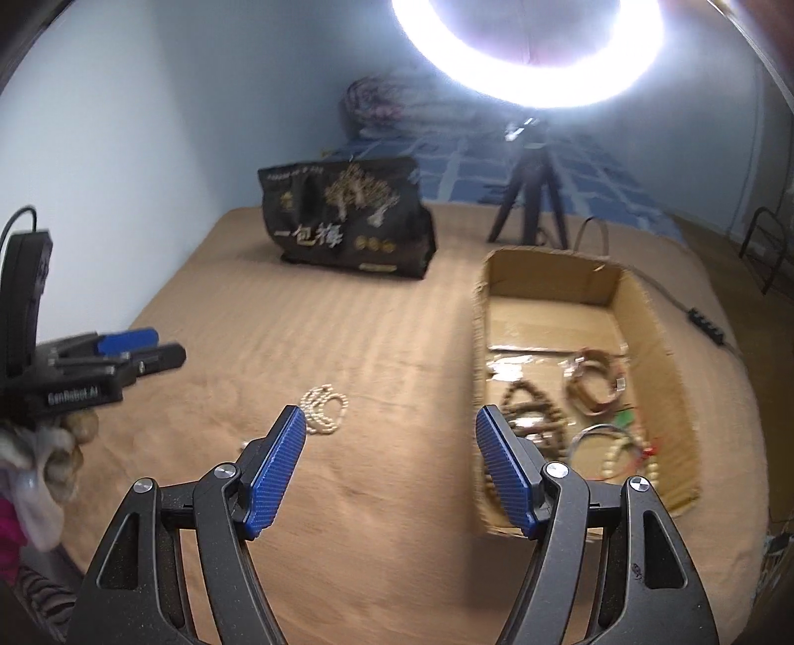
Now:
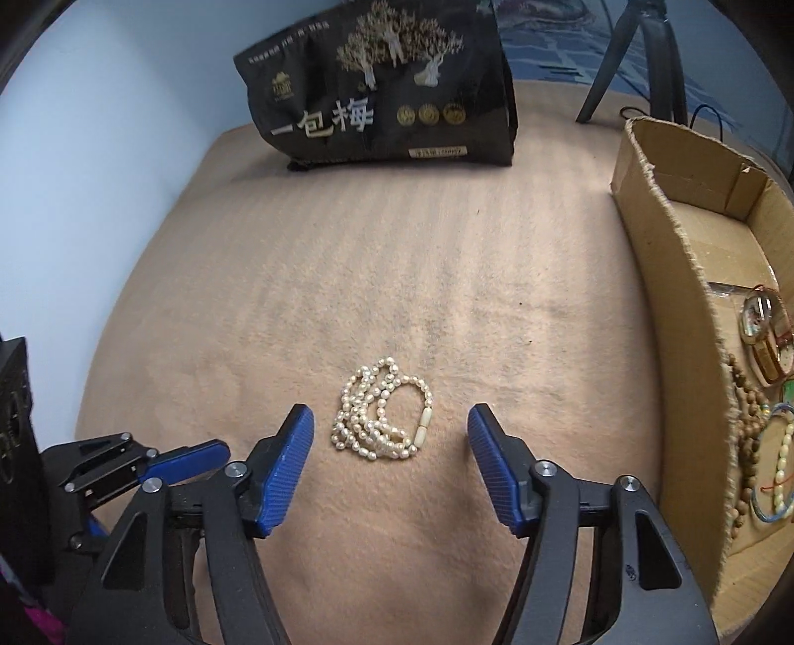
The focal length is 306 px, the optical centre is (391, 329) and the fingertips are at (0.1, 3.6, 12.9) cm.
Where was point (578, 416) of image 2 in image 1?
[425, 419]
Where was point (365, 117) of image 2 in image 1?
[336, 238]
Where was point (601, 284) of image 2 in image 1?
[453, 353]
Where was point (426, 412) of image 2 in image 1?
[343, 410]
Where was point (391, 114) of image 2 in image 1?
[352, 240]
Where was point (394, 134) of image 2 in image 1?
[352, 253]
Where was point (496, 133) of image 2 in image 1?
[414, 259]
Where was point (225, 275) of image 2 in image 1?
[230, 327]
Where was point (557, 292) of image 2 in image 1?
[424, 357]
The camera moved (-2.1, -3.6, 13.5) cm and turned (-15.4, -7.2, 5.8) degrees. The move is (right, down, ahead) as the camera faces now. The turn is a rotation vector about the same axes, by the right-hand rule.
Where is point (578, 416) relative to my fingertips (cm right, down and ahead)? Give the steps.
Same point in image 1: (425, 419)
Lens distortion: too large to triangulate
Depth ≈ 11.5 cm
Right of the camera ≈ 8.4 cm
Down from the camera ≈ 3.9 cm
From the fingertips = (right, down, depth) − fingertips = (8.4, 3.9, 11.5) − (0.1, 3.6, 12.9) = (8.3, 0.3, -1.4) cm
Would closing now pinch that exact spot? no
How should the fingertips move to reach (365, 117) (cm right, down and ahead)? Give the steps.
Same point in image 1: (336, 238)
Lens distortion: too large to triangulate
Depth ≈ 20.2 cm
Right of the camera ≈ -2.1 cm
Down from the camera ≈ -17.0 cm
From the fingertips = (right, down, depth) − fingertips = (-2.1, -17.0, 20.2) − (0.1, 3.6, 12.9) = (-2.2, -20.6, 7.3) cm
Would closing now pinch that exact spot? no
